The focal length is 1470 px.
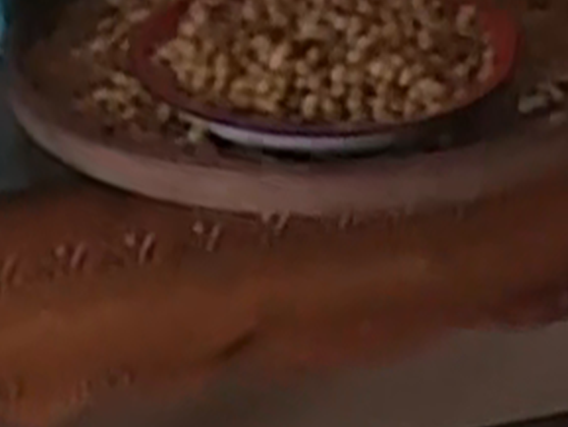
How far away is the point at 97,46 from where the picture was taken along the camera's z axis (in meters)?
1.32

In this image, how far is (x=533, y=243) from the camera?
1217mm

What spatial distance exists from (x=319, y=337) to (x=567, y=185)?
0.29m

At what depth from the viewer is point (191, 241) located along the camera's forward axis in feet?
3.96

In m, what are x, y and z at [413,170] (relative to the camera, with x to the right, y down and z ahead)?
(0.096, -0.032, 1.087)

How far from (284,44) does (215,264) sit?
0.19 metres

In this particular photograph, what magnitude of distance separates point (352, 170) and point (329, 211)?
0.162 ft

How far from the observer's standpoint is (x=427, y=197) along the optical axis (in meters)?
1.13

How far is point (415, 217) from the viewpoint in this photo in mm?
1156

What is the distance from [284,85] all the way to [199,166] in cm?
11.2

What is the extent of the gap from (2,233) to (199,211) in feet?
0.53

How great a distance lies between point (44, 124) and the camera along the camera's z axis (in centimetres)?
118.9

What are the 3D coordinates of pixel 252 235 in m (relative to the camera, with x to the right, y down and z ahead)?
(-0.025, 0.018, 1.195)

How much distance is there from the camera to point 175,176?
1.12 meters

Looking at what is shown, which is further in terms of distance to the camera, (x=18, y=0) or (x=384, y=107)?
(x=18, y=0)

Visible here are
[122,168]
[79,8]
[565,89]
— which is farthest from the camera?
[79,8]

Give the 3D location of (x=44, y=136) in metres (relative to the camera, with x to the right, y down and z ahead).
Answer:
(-0.192, -0.061, 1.194)

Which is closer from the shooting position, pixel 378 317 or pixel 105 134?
pixel 105 134

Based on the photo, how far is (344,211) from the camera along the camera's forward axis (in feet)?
3.76

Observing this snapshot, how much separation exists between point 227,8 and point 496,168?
29.6 cm

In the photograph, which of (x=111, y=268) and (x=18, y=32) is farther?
(x=18, y=32)

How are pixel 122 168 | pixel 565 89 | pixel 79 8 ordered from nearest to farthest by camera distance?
1. pixel 122 168
2. pixel 565 89
3. pixel 79 8

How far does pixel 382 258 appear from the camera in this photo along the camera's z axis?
1.22 meters
